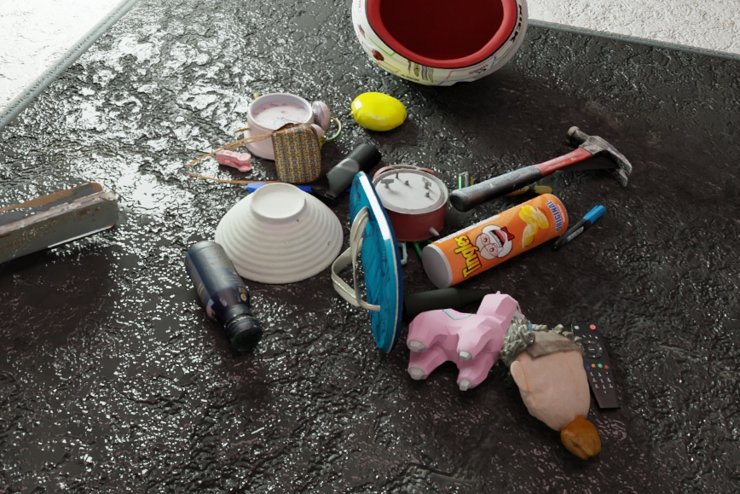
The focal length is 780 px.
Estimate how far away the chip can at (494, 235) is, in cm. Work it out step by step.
Edges: (425, 273), (565, 207)
Physical size across the line of sight ≈ 21.2 cm
Apparent size = √((565 - 425)² + (273 - 207)²) = 155 px
Distance from the camera = focal length · physical size / apparent size = 780 · 21.2 / 155 = 106.7 cm
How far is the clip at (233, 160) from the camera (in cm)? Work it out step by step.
Edges: (215, 157), (251, 163)
Physical size across the line of sight ≈ 5.4 cm
Apparent size = √((251 - 215)² + (163 - 157)²) = 36 px
Distance from the camera = focal length · physical size / apparent size = 780 · 5.4 / 36 = 117.0 cm
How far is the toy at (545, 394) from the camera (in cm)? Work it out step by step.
Edges: (518, 312), (593, 457)
Physical size across the line of sight ≈ 18.6 cm
Apparent size = √((593 - 518)² + (457 - 312)²) = 163 px
Distance from the camera = focal length · physical size / apparent size = 780 · 18.6 / 163 = 89.0 cm
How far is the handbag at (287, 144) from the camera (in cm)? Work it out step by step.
Edges: (185, 166), (321, 166)
Physical size across the line of sight ≈ 20.0 cm
Apparent size = 321 - 185 = 136 px
Distance from the camera = focal length · physical size / apparent size = 780 · 20.0 / 136 = 114.7 cm
